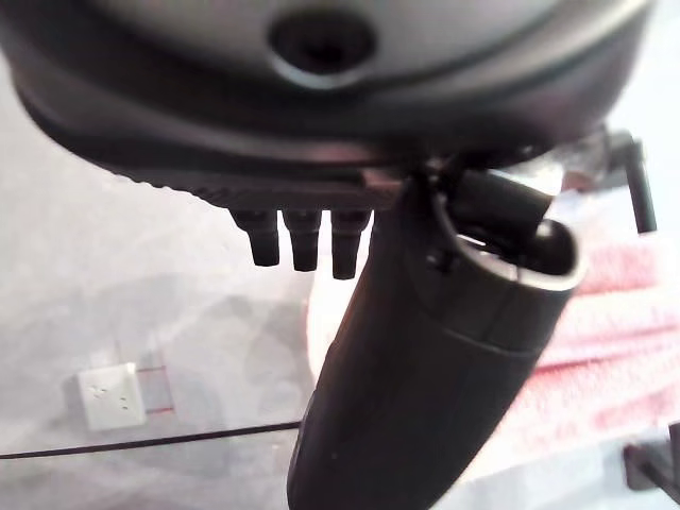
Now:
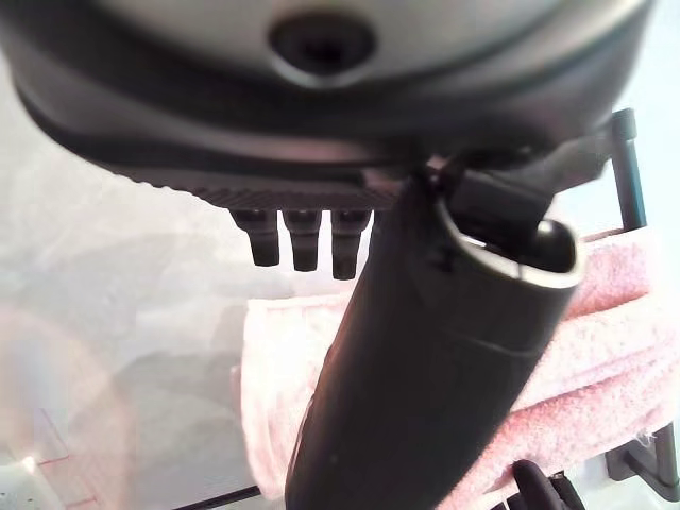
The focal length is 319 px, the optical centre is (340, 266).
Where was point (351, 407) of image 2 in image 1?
on the gripper
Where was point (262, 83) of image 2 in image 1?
on the gripper
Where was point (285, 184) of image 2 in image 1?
on the gripper
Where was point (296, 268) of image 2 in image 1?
on the gripper
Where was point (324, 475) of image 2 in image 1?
on the gripper
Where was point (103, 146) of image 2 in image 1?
on the gripper
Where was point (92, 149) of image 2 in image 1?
on the gripper
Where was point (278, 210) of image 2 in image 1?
on the gripper
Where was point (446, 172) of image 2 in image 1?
on the gripper
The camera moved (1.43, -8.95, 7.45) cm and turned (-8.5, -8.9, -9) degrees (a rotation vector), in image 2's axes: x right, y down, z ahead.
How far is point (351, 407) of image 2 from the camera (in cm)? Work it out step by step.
Match in image 1: it moves with the camera, so can't triangulate
Depth by eye: about 8.0 cm
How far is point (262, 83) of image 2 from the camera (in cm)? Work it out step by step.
Match in image 1: it moves with the camera, so can't triangulate
Depth by eye: about 4.5 cm
